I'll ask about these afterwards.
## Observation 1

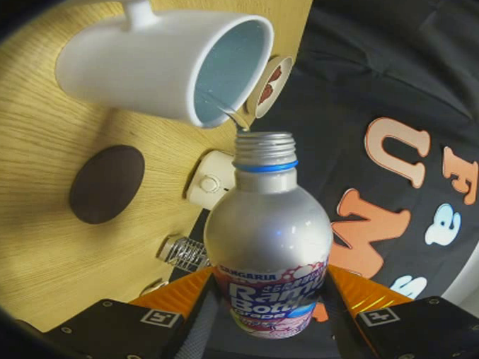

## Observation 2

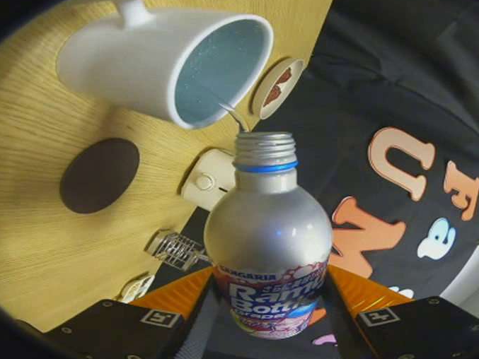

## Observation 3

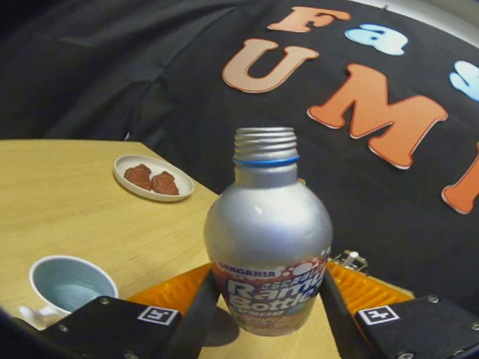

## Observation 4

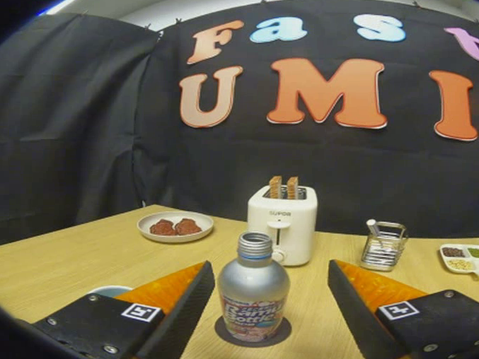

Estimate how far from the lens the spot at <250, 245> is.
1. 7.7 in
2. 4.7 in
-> 1
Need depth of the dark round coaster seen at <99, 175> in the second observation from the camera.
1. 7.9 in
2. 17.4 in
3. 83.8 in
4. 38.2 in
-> 1
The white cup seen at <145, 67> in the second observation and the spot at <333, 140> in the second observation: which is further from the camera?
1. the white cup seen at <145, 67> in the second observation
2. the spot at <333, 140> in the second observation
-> 2
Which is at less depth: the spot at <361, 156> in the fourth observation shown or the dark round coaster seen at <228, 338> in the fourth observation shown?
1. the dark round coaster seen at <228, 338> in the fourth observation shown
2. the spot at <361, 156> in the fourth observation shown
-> 1
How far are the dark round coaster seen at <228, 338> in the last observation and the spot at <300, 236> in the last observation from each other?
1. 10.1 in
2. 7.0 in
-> 1
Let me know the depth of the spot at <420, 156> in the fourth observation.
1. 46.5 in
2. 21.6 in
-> 2
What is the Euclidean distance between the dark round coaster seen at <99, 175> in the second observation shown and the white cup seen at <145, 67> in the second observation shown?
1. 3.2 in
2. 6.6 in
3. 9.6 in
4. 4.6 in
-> 2
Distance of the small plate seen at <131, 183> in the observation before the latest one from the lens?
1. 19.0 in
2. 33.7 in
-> 1
